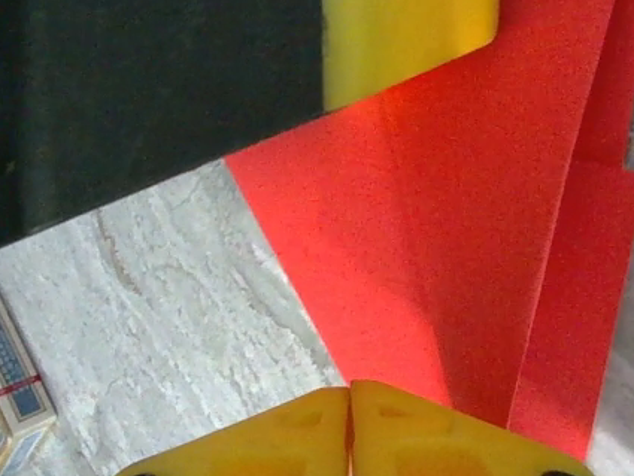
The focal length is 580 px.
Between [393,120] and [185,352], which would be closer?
[393,120]

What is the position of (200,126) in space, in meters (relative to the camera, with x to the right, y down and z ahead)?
(-0.012, -0.012, 0.062)

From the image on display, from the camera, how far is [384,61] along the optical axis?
6.6 centimetres

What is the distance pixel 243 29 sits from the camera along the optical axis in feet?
0.199

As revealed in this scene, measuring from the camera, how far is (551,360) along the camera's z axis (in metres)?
0.096

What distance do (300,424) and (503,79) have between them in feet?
0.198

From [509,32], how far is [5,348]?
0.237 meters

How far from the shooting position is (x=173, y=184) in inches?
6.27

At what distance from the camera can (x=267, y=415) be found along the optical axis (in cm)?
8.2

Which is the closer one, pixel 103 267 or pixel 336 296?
pixel 336 296

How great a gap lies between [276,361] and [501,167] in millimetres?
78

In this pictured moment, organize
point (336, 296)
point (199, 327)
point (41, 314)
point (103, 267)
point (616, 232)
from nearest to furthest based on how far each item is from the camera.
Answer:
point (616, 232) < point (336, 296) < point (199, 327) < point (103, 267) < point (41, 314)

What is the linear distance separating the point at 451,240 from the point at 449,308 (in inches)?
0.52

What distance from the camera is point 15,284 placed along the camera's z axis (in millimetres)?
246

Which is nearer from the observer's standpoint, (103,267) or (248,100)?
(248,100)

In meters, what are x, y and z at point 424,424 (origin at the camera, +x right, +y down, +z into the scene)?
(0.014, 0.024, 0.077)

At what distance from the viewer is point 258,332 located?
149 millimetres

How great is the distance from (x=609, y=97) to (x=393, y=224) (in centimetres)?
4.7

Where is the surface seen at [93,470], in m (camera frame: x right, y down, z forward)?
(-0.086, 0.089, 0.234)

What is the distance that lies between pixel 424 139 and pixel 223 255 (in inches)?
2.69

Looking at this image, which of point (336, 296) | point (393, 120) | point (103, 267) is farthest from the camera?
point (103, 267)

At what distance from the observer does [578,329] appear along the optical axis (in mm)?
92

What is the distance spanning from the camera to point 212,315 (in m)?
0.160
